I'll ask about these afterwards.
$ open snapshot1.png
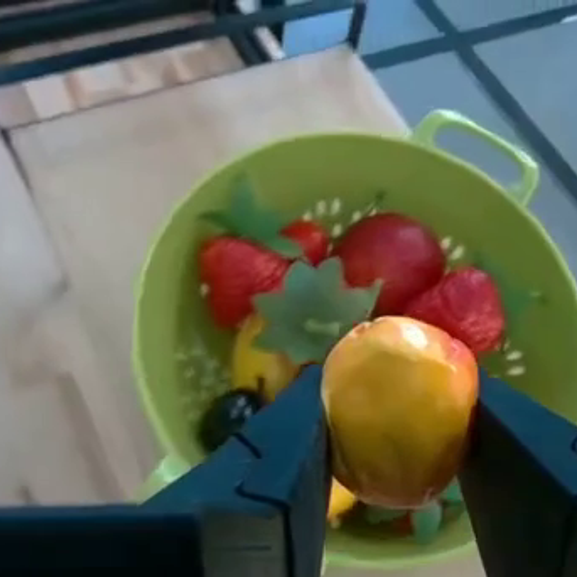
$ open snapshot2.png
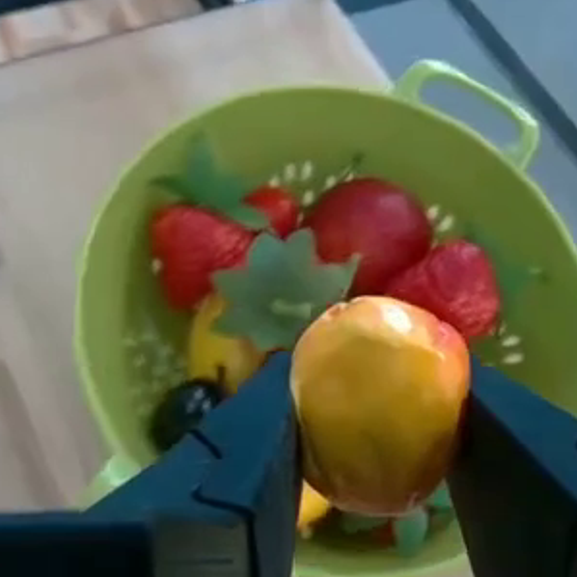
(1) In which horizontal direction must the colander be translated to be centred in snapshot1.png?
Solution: left
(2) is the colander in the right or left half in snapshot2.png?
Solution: right
